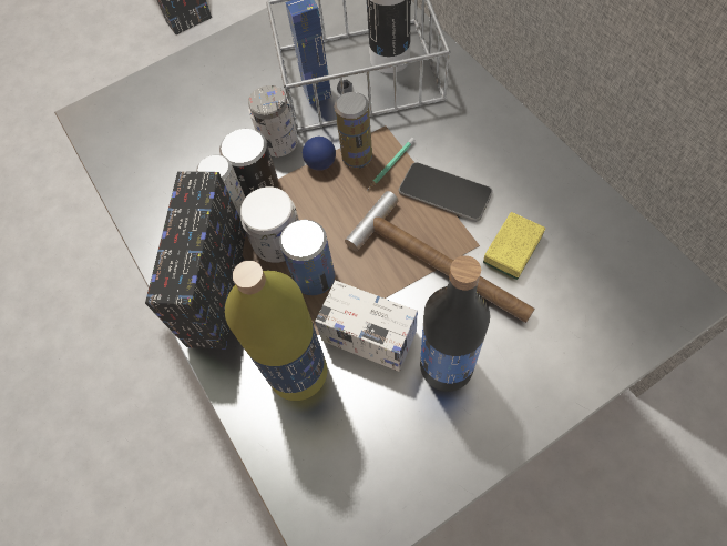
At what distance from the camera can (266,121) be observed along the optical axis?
0.963 metres

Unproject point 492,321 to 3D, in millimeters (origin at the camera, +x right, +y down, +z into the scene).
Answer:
(190, 71, 886)

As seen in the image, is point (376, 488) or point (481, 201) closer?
point (376, 488)

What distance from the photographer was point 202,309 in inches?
30.82

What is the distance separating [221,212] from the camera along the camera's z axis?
0.849 metres

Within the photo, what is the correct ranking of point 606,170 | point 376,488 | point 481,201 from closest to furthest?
1. point 376,488
2. point 481,201
3. point 606,170

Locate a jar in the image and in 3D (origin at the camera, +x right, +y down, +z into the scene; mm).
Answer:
(274,119), at (-144, -248, 963)

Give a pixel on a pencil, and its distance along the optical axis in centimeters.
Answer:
(391, 162), 101.5 centimeters

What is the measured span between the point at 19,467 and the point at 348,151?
1241 millimetres

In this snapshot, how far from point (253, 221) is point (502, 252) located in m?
0.375

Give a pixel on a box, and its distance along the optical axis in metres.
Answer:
(197, 260), 0.771 metres

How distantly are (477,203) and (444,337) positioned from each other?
14.09 inches

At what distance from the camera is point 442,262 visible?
90.5 centimetres

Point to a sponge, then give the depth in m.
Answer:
(513,245), 0.910 m

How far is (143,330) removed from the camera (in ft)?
5.545

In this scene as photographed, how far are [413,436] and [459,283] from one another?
0.312 metres

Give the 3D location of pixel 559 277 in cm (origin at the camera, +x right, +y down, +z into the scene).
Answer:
(29.6, 0.8, 91.1)

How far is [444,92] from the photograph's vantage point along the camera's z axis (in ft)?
3.484

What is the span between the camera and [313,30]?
3.151ft

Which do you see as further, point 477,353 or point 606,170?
point 606,170

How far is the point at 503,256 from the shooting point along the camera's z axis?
90.3 cm
